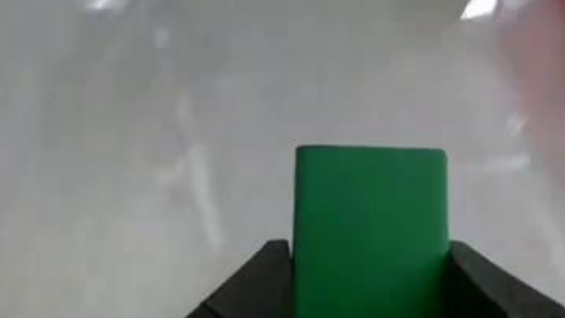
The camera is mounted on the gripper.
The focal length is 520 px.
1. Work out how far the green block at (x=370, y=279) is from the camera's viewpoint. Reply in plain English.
9.4 cm.
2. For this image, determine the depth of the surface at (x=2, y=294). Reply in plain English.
Depth: 13.7 cm.
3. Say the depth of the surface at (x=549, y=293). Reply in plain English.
19.5 cm, roughly.
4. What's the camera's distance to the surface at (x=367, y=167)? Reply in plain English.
10.0 cm or so.
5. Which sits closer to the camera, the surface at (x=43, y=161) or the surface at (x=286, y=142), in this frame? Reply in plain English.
The surface at (x=43, y=161) is nearer.
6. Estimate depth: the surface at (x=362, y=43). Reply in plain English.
It's 24.0 cm away.
